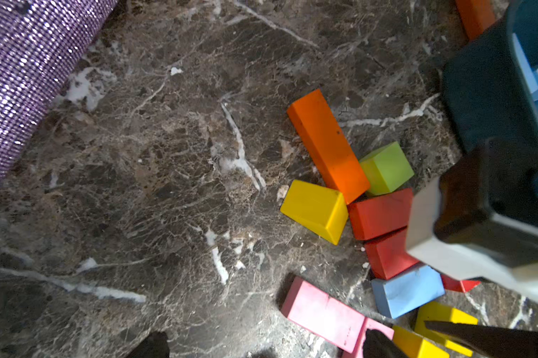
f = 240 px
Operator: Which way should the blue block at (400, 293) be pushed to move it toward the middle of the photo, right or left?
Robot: left
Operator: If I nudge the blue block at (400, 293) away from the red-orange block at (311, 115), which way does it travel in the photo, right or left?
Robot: right
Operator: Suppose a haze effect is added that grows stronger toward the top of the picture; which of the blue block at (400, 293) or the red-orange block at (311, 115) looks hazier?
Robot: the red-orange block
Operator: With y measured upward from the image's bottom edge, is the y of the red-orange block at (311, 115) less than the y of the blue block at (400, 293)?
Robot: no
